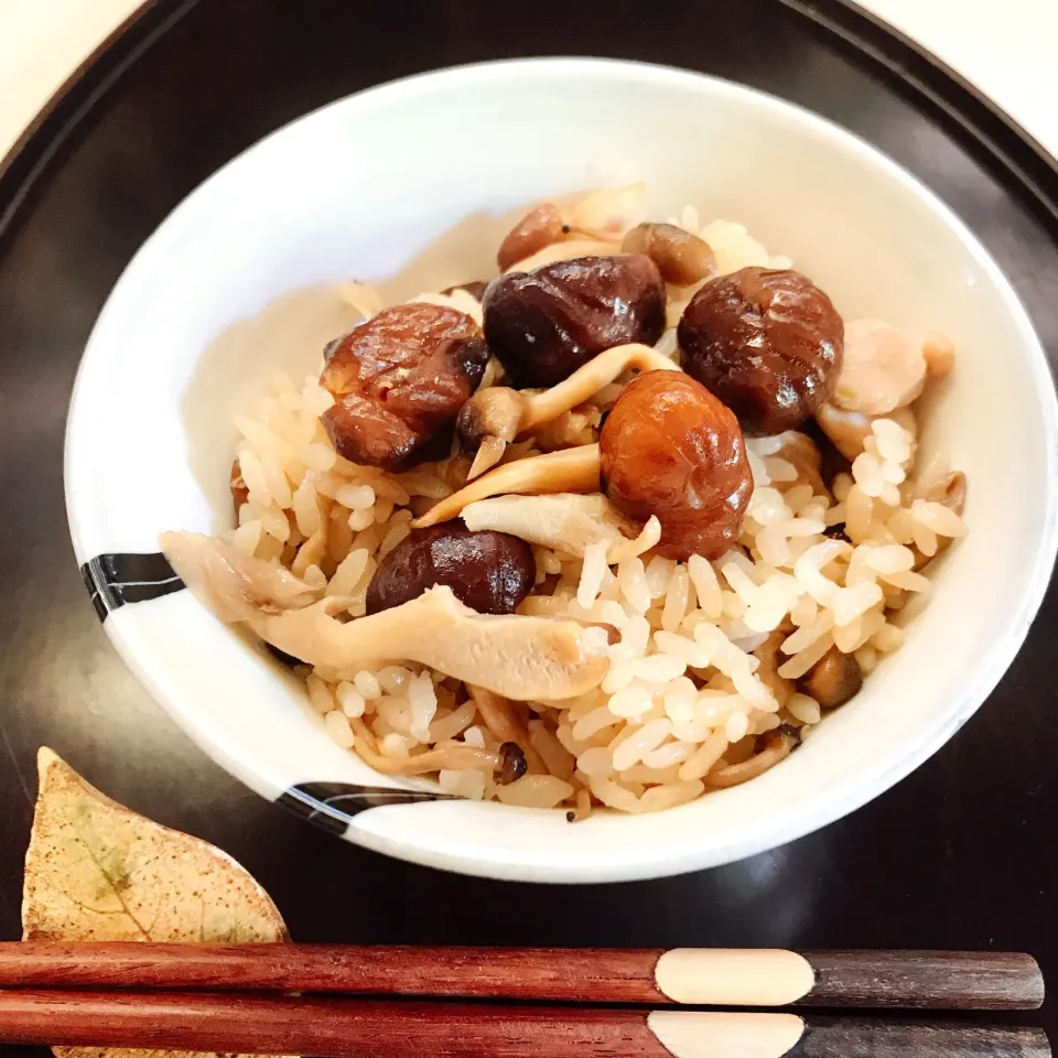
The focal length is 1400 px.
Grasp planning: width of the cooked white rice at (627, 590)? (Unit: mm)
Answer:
approx. 85 mm
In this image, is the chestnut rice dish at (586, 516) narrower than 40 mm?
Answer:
nope
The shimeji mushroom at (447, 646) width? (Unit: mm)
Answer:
approx. 10 mm
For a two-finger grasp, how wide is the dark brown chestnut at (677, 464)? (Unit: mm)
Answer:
approx. 17 mm
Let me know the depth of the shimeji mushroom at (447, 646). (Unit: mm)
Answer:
approx. 164 mm
